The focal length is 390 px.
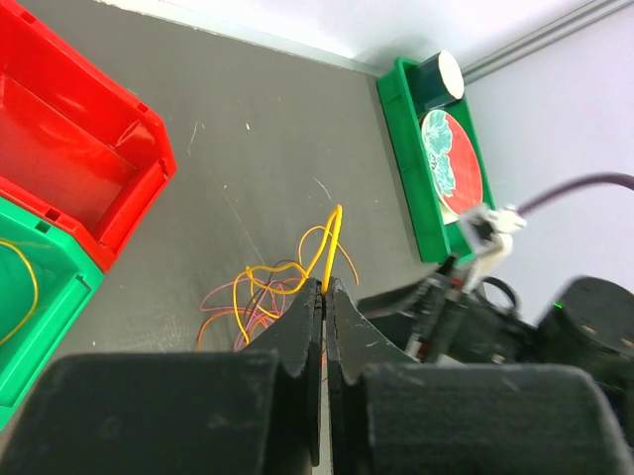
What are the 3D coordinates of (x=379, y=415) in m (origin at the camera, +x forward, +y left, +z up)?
(0.031, -0.005, -0.014)

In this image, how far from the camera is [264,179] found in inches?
19.03

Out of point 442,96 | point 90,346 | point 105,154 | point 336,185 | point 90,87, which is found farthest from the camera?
point 442,96

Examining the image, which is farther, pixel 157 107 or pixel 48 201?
pixel 157 107

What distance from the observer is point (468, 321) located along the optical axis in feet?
1.02

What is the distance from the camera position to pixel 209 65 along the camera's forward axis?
0.46 metres

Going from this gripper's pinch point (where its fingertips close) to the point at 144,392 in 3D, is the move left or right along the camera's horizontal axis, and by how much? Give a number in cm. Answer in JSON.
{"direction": "left", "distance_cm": 1.6}

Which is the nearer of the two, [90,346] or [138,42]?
[90,346]

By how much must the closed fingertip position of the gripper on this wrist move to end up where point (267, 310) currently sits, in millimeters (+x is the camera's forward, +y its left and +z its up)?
(302, 64, -65)

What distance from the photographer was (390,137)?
69.5cm

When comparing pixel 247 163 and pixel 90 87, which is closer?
pixel 90 87

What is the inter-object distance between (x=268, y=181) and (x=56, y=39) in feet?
0.84

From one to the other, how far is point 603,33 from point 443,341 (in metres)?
0.72

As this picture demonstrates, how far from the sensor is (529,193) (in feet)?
2.65

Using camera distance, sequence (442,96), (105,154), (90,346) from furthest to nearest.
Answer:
1. (442,96)
2. (105,154)
3. (90,346)

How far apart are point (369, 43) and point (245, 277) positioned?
0.46 meters

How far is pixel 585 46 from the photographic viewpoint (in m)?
0.71

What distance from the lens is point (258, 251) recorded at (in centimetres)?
45.8

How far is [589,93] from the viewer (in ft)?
2.35

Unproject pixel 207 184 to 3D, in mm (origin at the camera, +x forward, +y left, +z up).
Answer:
(427, 127, 59)

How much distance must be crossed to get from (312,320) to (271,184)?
404 mm

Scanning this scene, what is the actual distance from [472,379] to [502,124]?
92.0 cm

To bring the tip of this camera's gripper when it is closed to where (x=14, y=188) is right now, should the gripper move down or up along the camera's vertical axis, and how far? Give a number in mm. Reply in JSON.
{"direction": "up", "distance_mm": 50}

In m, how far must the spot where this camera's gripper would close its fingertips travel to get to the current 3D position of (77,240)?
0.20

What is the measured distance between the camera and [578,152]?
74.1 cm

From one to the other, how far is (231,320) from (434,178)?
0.46 m

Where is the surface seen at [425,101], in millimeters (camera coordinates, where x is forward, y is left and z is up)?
(676, -181, 240)
